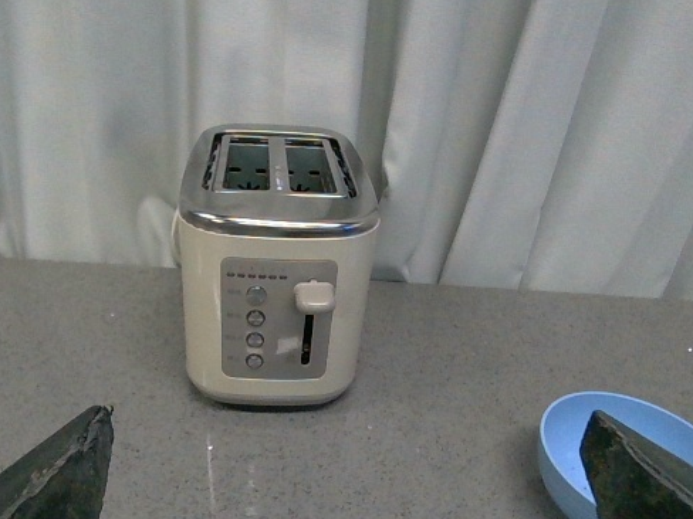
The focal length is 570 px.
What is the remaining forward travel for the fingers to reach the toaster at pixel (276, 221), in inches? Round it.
12
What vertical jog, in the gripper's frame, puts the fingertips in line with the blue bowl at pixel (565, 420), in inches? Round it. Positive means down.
9
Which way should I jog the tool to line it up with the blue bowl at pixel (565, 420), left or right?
right
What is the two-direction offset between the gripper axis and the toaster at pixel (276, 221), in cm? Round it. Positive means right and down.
-2, 7
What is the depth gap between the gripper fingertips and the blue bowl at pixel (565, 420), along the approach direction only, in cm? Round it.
27
